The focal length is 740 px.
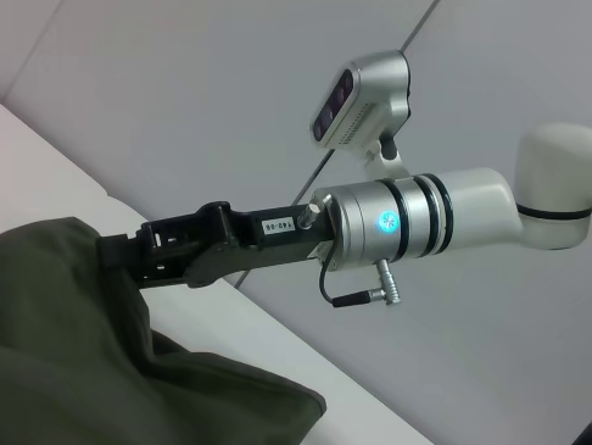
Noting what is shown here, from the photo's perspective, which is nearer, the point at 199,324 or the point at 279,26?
the point at 199,324

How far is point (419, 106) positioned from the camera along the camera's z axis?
81.7 centimetres

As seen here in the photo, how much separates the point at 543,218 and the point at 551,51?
0.314 m

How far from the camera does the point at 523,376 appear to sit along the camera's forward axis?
0.794 metres

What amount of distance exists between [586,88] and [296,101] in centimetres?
30.4

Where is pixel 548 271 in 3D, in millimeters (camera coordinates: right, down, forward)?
(265, 52, 788)

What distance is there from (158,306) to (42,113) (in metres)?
0.396

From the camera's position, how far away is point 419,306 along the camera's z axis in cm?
81.8

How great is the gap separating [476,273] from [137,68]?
0.461 meters

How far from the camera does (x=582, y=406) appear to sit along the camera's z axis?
0.782m

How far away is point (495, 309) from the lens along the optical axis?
0.801m

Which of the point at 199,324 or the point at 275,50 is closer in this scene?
the point at 199,324

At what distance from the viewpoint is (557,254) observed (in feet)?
2.580

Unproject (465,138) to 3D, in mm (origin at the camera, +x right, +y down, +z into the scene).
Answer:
(182, -90, 807)

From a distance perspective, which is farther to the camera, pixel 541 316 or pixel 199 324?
pixel 541 316

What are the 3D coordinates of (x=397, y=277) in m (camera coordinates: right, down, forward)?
(0.113, 0.061, 0.823)

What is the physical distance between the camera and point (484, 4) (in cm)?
80.0

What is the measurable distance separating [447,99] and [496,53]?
0.067m

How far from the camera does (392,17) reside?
2.698 ft

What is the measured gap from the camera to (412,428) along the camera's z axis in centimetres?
80.5

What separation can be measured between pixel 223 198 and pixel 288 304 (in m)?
0.146
